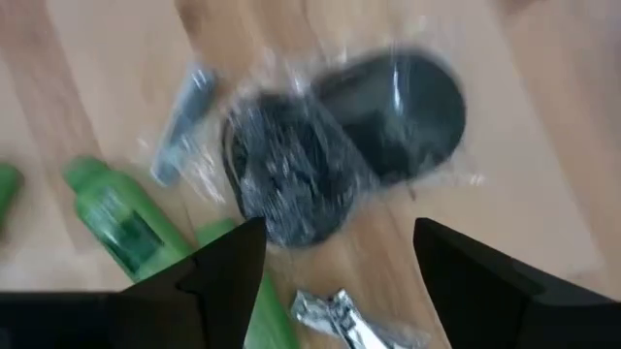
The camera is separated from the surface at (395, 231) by 0.191 m.
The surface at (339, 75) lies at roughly 0.196 m from the camera.
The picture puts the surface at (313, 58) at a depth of 0.198 m.
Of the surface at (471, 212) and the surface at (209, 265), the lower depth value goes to the surface at (209, 265).
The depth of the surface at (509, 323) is 0.062 m.
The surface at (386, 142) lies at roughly 0.190 m from the camera.
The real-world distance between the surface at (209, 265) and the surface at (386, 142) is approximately 0.144 m.
